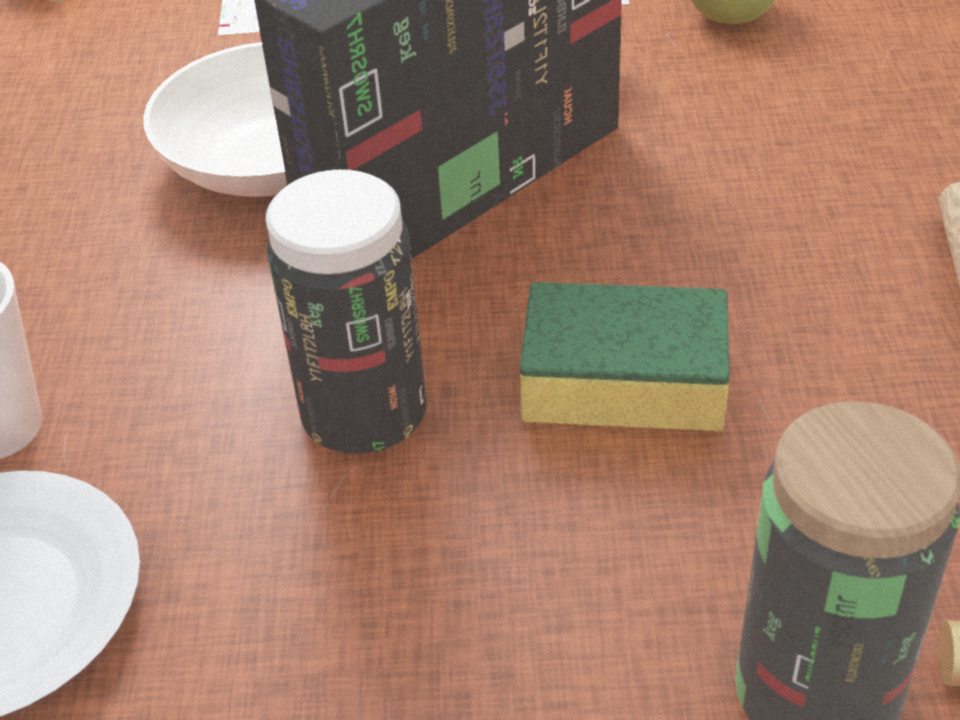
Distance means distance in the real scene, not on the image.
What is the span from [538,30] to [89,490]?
352 mm

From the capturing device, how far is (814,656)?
503 millimetres

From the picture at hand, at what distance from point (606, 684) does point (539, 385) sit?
15.7cm

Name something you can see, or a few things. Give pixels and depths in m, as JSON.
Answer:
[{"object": "sponge", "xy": [625, 356], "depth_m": 0.671}]

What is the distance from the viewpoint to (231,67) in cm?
89.6

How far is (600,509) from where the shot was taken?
65.4cm

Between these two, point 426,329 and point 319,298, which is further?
point 426,329

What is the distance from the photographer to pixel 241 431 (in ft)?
2.302

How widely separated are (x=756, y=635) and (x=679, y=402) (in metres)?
0.168

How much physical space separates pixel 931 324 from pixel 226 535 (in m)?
0.386

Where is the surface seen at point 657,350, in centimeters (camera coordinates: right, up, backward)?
(8.7, 0.5, -67.3)

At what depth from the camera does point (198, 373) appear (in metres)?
0.734

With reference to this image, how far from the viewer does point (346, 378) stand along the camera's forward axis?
642 mm

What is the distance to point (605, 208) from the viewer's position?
81.9cm

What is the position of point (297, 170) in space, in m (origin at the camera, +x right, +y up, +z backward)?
(-0.100, 0.104, -0.751)

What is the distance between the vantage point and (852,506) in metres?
0.461

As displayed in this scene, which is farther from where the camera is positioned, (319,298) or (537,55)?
(537,55)

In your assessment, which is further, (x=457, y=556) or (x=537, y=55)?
(x=537, y=55)
